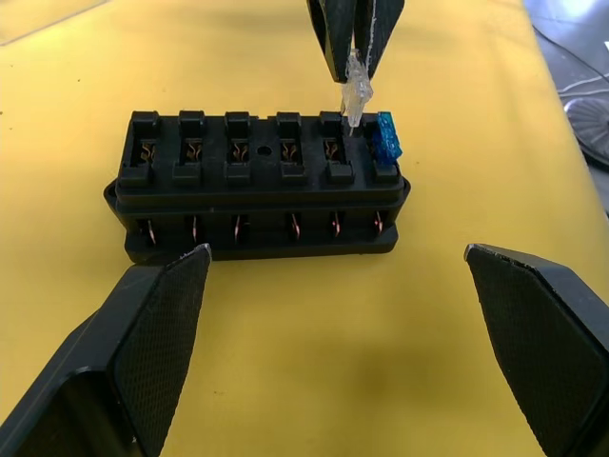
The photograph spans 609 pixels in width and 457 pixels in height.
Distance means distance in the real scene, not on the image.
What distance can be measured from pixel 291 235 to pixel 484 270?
0.063 meters

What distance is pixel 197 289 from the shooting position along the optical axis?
9.3 centimetres

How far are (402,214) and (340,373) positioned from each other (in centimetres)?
6.9

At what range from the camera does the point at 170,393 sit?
0.075 meters

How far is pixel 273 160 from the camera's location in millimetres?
128

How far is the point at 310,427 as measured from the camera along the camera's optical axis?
0.107 m

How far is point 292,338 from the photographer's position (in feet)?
0.403

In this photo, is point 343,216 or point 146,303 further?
point 343,216

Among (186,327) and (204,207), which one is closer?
(186,327)

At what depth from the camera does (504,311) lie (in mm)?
83

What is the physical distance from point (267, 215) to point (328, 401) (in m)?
0.061

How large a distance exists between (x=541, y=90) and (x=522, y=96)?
0.017 meters

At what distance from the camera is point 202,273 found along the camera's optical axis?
98mm

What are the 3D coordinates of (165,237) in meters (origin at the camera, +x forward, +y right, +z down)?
(0.129, -0.047, 0.004)

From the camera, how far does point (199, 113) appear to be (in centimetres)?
13.3

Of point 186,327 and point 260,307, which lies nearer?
point 186,327

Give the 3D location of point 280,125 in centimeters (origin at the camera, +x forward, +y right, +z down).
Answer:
(13.4, -0.8, -3.6)

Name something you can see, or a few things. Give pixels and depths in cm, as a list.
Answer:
- blue fuse (385, 138): 12.9 cm
